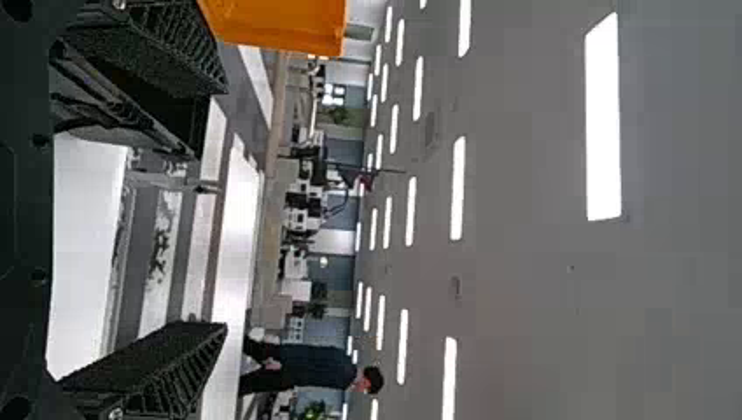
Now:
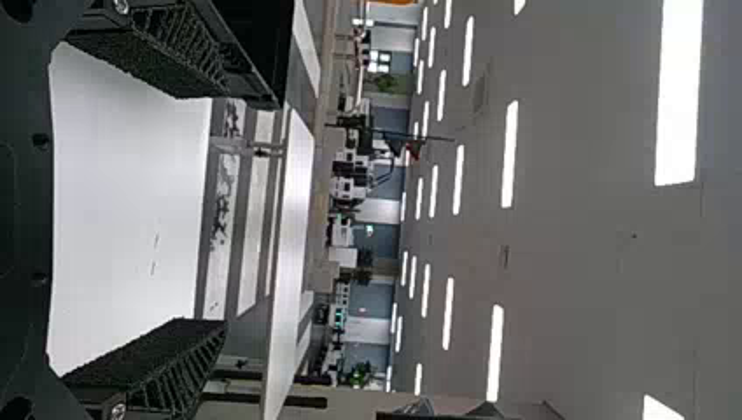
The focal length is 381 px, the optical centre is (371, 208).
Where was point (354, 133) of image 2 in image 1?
[307, 164]
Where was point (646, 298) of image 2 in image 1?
[586, 328]
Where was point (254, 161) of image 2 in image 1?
[199, 196]
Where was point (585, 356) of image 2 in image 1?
[534, 387]
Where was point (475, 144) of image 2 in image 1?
[426, 177]
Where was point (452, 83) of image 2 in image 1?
[404, 117]
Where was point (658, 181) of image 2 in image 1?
[590, 215]
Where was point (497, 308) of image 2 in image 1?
[450, 340]
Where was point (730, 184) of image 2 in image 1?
[650, 220]
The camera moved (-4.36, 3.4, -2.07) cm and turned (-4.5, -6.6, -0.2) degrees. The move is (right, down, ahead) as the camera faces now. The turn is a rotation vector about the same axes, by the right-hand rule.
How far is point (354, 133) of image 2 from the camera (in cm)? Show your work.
In image 1: (307, 164)
Lens distortion: small
Without the rotation = (307, 164) rotated by (4.5, 6.6, 0.2) degrees = (351, 134)
Shift in x = 351 - 354 = -3 px, too small to triangulate
Depth by eye ≈ 955.0 cm
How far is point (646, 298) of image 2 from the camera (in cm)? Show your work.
In image 1: (586, 328)
Lens distortion: small
Without the rotation = (586, 328) rotated by (4.5, 6.6, 0.2) degrees = (642, 304)
Shift in y = 304 - 298 = 6 px, too small to triangulate
Depth by eye ≈ 219.3 cm
